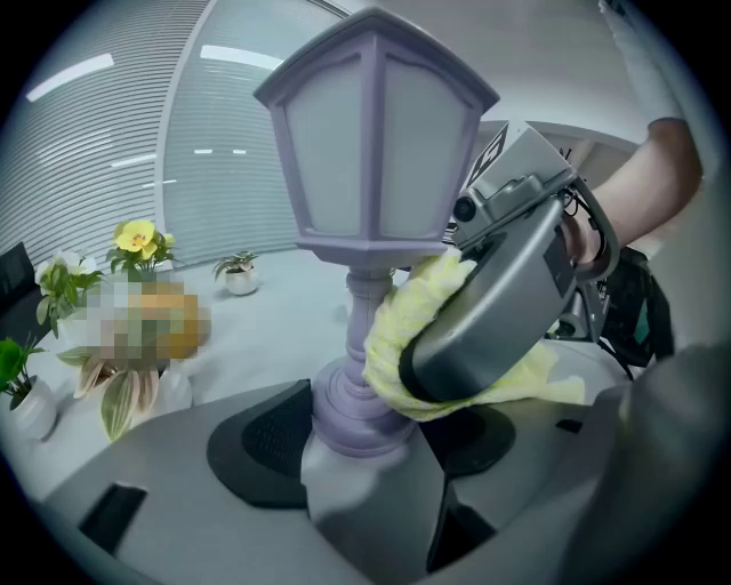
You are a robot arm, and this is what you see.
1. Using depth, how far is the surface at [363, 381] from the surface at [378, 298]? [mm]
The distance is about 44 millimeters.
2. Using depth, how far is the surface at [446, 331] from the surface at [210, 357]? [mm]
The distance is about 208 millimeters.
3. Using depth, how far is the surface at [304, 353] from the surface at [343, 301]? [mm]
The distance is about 125 millimeters.
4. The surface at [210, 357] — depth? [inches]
Close to 5 inches.
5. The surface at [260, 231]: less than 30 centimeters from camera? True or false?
false
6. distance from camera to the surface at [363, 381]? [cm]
8 centimeters or so.
